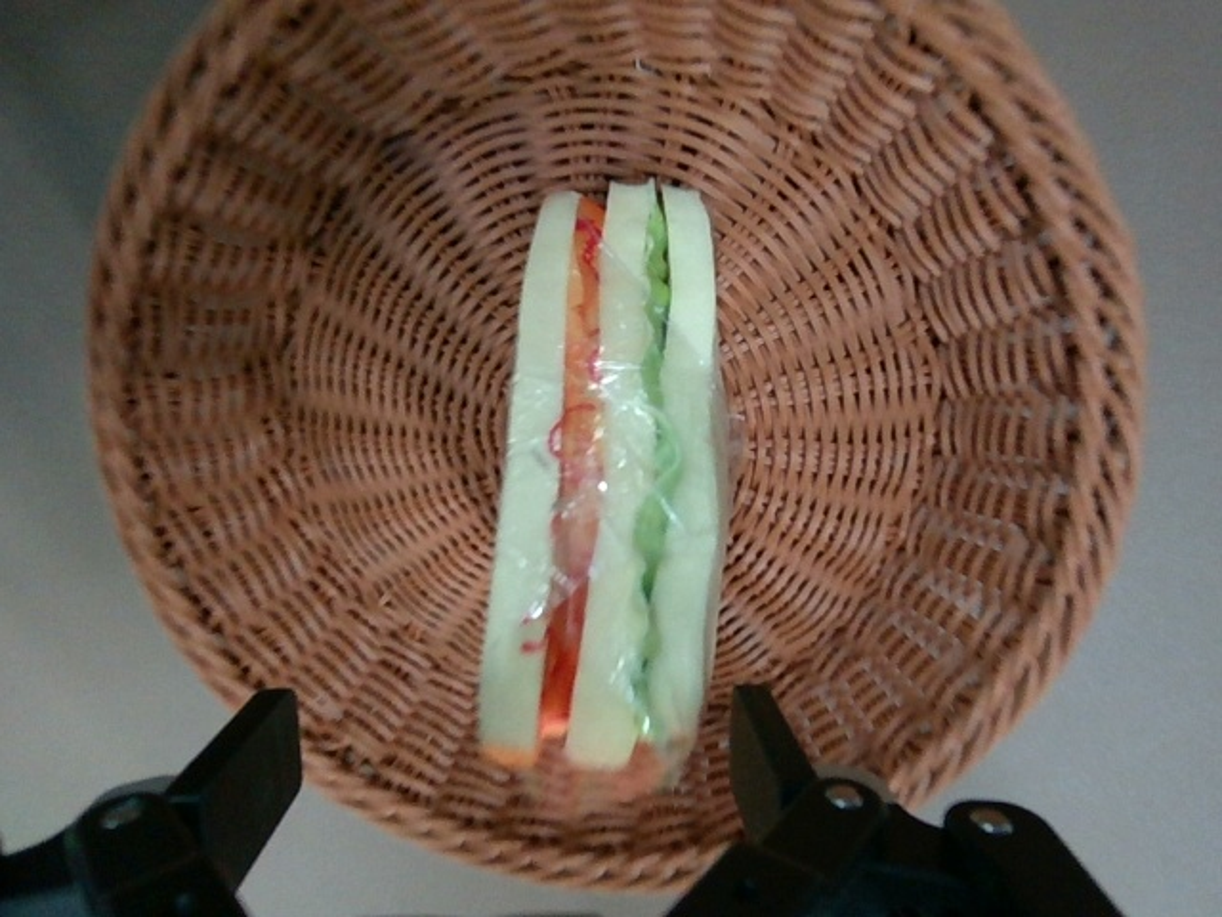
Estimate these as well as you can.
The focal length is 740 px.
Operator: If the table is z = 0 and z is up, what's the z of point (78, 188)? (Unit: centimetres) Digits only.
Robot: 0.0
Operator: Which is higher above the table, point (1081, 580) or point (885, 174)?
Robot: point (1081, 580)
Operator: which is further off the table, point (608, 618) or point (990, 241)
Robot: point (608, 618)
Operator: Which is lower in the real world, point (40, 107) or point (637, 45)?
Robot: point (40, 107)
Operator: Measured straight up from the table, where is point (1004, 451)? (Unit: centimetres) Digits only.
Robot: 3.1
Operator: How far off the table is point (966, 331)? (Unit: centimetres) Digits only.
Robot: 2.2
